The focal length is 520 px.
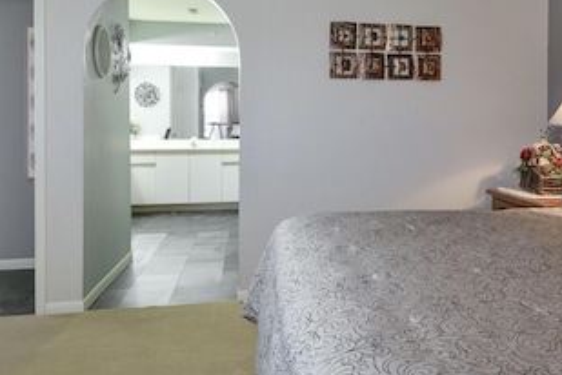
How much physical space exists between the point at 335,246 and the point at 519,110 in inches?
97.8

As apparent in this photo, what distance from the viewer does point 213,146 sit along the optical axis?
6782 millimetres

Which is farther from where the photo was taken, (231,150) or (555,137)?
(231,150)

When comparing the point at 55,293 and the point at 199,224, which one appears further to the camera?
the point at 199,224

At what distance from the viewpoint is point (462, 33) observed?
344cm

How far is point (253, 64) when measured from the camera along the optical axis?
3.39 meters

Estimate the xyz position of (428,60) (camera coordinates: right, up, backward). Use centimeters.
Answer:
(102, 88, -345)

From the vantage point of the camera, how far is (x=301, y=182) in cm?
351

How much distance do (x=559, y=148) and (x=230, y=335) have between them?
2256 millimetres

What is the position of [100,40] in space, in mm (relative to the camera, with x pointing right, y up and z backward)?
(-1166, 991, -3687)

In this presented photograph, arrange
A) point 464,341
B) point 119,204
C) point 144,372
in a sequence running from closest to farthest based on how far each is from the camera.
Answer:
1. point 464,341
2. point 144,372
3. point 119,204

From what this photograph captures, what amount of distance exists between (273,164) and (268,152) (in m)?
0.09

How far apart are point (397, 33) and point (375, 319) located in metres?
2.77

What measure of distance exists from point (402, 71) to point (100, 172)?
7.04 feet

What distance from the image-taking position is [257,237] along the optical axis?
3504mm

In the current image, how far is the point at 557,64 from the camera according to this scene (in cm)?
334

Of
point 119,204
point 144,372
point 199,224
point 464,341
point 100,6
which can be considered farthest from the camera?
point 199,224

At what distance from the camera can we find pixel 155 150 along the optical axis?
6720 millimetres

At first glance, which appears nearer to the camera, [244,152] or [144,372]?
[144,372]

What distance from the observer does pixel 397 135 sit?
11.6 feet

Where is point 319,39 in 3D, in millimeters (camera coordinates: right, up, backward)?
(262, 986, -3403)

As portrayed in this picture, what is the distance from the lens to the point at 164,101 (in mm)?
7204

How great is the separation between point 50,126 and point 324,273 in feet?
8.26
